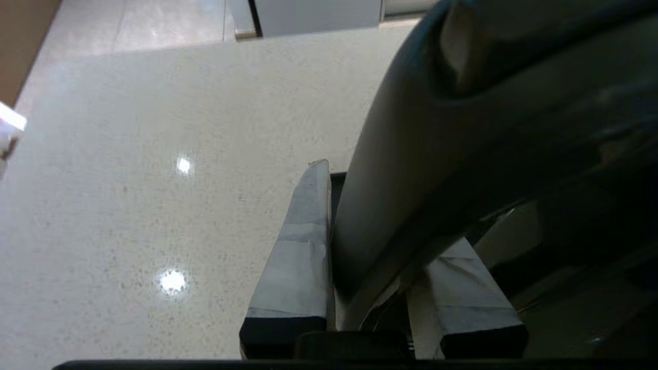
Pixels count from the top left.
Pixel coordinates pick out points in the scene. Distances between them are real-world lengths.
The distance of the point at column 108, row 128 from the point at column 105, row 311 is about 23.9 cm.
The distance of the point at column 113, row 294 from the point at column 354, row 111 is about 33.6 cm.
The distance of the point at column 87, row 227 from the point at column 130, row 316 is about 11.9 cm.
Relative to the camera, the point at column 354, row 111 sits at a depth of 43.5 cm.
Relative to the camera, the point at column 29, row 344 sits at a depth of 30.3 cm.
From the viewpoint of this photo, the point at column 105, row 311 is 31.5 cm away.
